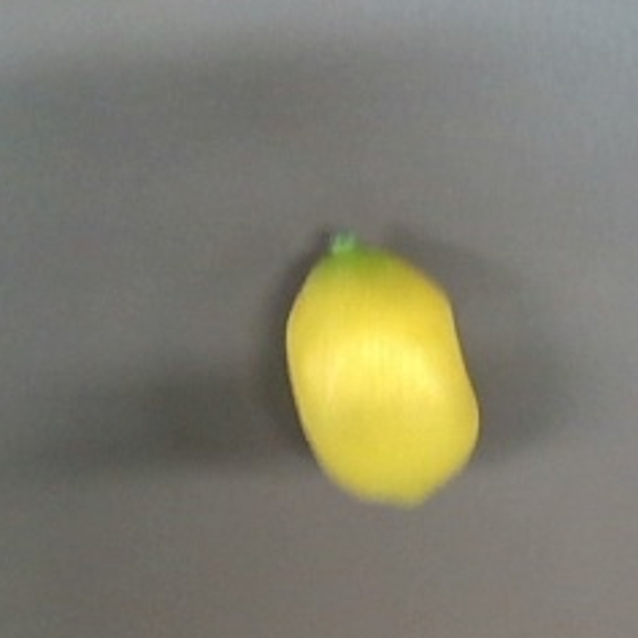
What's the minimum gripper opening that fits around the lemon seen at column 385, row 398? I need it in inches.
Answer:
It's about 2.3 in across.
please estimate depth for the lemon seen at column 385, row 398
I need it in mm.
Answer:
Around 336 mm.
